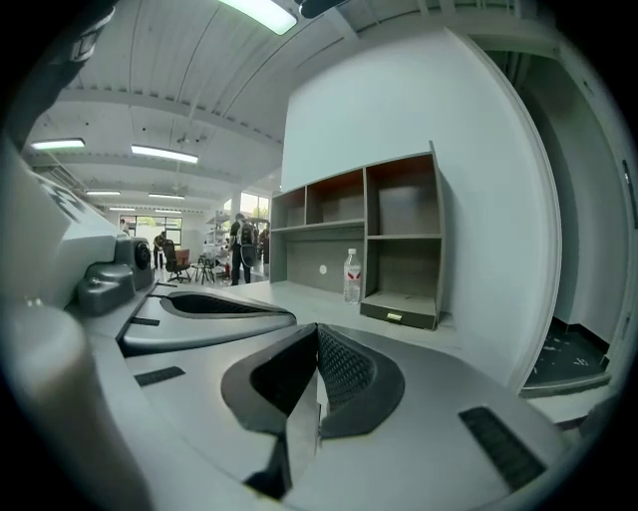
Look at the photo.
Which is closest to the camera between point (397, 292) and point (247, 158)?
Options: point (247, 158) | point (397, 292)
point (397, 292)
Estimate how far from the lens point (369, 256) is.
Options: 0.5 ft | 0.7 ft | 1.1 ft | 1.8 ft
1.8 ft
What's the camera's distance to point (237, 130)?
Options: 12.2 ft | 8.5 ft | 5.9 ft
5.9 ft
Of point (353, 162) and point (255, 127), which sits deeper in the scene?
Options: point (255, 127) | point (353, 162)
point (255, 127)
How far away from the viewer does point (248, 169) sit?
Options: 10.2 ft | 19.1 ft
10.2 ft
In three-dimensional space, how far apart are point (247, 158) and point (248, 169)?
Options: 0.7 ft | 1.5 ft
1.5 ft
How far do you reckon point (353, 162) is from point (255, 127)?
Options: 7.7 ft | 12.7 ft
7.7 ft
